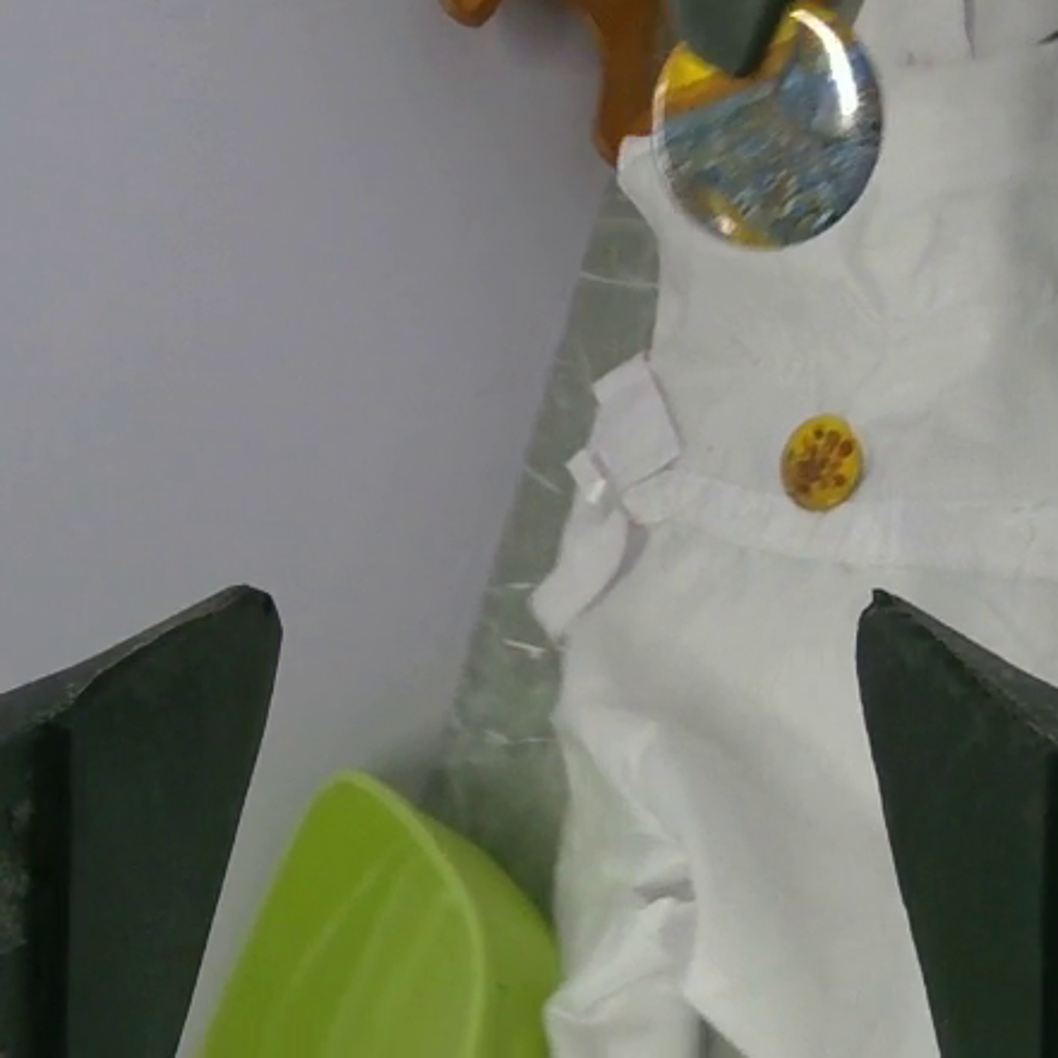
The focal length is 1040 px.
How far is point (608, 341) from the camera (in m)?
0.700
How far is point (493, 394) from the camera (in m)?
0.736
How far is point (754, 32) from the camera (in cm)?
17.8
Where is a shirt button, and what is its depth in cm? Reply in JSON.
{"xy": [821, 447], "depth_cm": 47.9}
